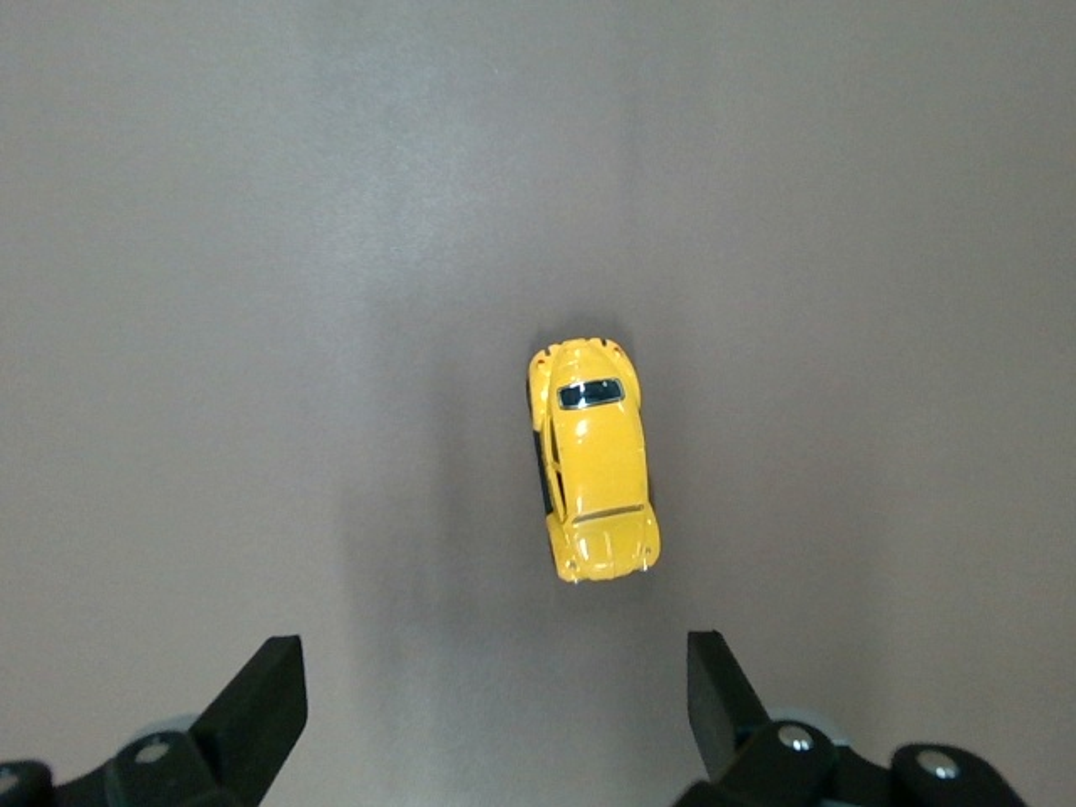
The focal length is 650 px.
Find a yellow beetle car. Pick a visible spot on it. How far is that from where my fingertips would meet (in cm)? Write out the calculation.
Where the fingertips would meet: at (499, 643), depth ≈ 16.4 cm
Yellow beetle car: at (584, 395), depth ≈ 26.6 cm
Ahead = object depth - fingertip depth = 26.6 - 16.4 = 10.2 cm
Right of the fingertips ≈ 2.8 cm
Down from the fingertips ≈ -6.4 cm
Distance = √(ahead² + right² + down²) = √(10.2² + 2.8² + (-6.4)²) = 12.4 cm
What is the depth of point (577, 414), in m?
0.265
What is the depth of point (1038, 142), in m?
0.295
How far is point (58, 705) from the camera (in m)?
0.287
